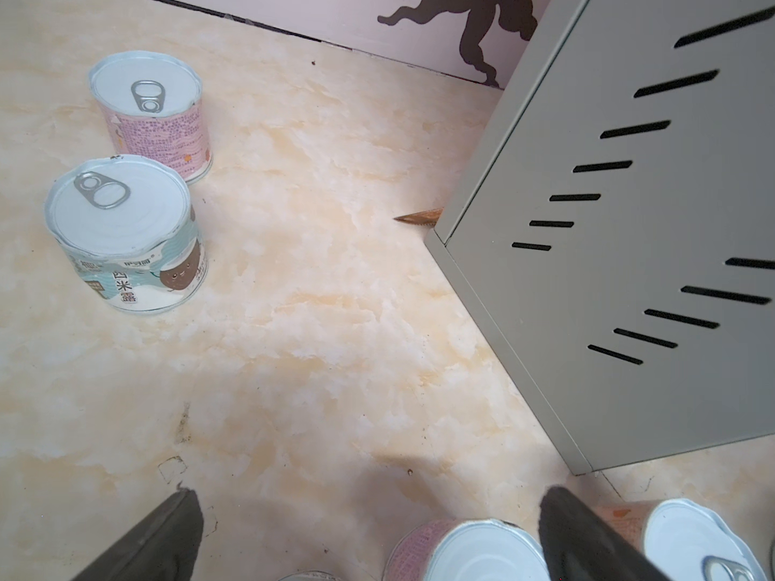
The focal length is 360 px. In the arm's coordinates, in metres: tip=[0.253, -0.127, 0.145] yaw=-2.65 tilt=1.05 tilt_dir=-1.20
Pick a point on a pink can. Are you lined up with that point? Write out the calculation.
Pink can: pixel (459, 574)
Going straight down, the gripper lands at: (314, 536)
Gap right in the image ≈ 0.060 m
Gap up in the image ≈ -0.016 m
Image right, in the arm's axes = (cos(yaw), sin(yaw)) = (cos(-2.65), sin(-2.65)) = (-0.882, -0.472)
Image up, in the arm's axes = (-sin(yaw), cos(yaw)) = (0.472, -0.882)
Move = gap right · image right + gap up · image up = 0.060 · (-0.882, -0.472) + (-0.016) · (0.472, -0.882) = (-0.060, -0.014) m
Goal = tip + move = (0.253, -0.127) + (-0.060, -0.014) = (0.193, -0.141) m
Distance to move = √((-0.060)² + (-0.014)²) = 0.062 m
Lined up (within 0.02 m)? 0.062 ≥ 0.02, so no
